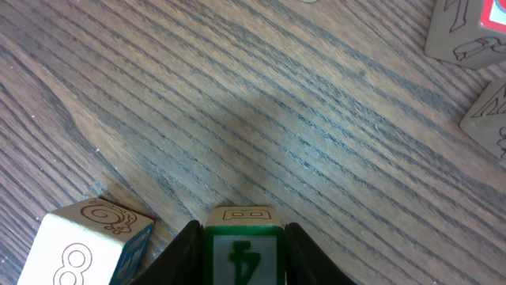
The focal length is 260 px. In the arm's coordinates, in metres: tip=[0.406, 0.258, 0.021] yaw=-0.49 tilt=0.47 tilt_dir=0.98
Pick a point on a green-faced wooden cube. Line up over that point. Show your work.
Green-faced wooden cube: at (243, 229)
Where the gripper would land: (250, 235)
Offset right in the image ≈ -0.002 m
Offset up in the image ≈ 0.007 m
Image right, in the arm's axes = (cos(yaw), sin(yaw)) = (cos(-0.49), sin(-0.49)) = (0.882, -0.471)
Image up, in the arm's axes = (-sin(yaw), cos(yaw)) = (0.471, 0.882)
Move = offset right * image right + offset up * image up = -0.002 * (0.882, -0.471) + 0.007 * (0.471, 0.882) = (0.002, 0.007) m
Target = tip + move = (0.406, 0.258) + (0.002, 0.007) = (0.408, 0.265) m
Distance to move = sqrt(0.002^2 + 0.007^2) = 0.007 m
Lined up before the move (within 0.02 m)? 0.007 < 0.02, so yes
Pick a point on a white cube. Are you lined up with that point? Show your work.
White cube: at (92, 237)
Where the gripper would land: (250, 235)
Offset right in the image ≈ -0.056 m
Offset up in the image ≈ 0.001 m
Image right, in the arm's axes = (cos(yaw), sin(yaw)) = (cos(-0.49), sin(-0.49)) = (0.882, -0.471)
Image up, in the arm's axes = (-sin(yaw), cos(yaw)) = (0.471, 0.882)
Move = offset right * image right + offset up * image up = -0.056 * (0.882, -0.471) + 0.001 * (0.471, 0.882) = (-0.049, 0.027) m
Target = tip + move = (0.406, 0.258) + (-0.049, 0.027) = (0.357, 0.285) m
Distance to move = sqrt((-0.049)^2 + 0.027^2) = 0.056 m
Lined up (within 0.02 m)? 0.056 >= 0.02, so no
